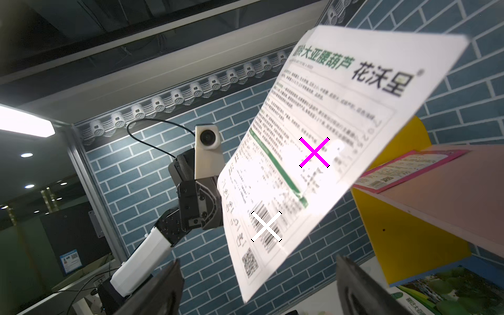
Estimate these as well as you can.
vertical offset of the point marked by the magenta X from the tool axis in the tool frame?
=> 4.9 centimetres up
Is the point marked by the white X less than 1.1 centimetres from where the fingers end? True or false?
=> false
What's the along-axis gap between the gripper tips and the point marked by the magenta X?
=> 2.8 centimetres
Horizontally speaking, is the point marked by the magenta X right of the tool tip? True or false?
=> true
